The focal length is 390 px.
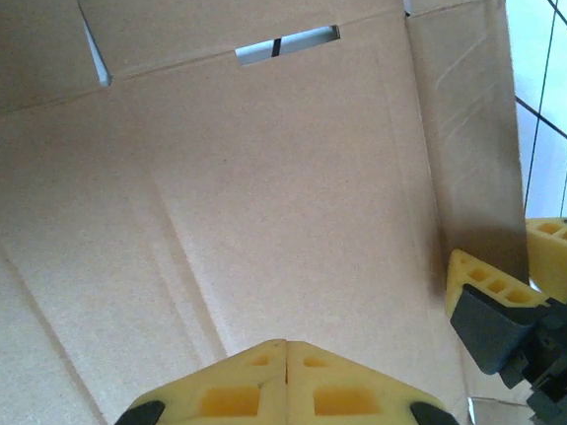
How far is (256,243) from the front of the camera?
0.575 ft

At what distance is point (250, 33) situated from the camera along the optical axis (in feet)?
0.54

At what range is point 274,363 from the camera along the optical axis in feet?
0.25

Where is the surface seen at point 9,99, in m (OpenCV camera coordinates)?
(-0.082, -0.034, 0.115)

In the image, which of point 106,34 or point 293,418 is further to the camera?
point 106,34

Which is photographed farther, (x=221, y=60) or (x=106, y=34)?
(x=221, y=60)

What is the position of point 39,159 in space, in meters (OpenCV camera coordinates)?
(-0.077, -0.017, 0.121)

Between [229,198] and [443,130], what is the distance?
148 millimetres

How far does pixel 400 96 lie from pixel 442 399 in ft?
0.74

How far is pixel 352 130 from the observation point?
0.21m

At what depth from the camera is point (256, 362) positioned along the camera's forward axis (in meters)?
0.08

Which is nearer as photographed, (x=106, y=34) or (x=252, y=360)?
(x=252, y=360)

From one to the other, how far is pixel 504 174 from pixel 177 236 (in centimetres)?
19.6

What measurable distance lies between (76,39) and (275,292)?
0.418ft

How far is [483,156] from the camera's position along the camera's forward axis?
0.772 ft

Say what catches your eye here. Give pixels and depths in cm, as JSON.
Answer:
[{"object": "cardboard", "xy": [261, 177], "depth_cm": 17.4}]

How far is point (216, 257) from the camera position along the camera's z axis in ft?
0.54

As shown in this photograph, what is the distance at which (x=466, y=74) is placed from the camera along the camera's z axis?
0.22 metres
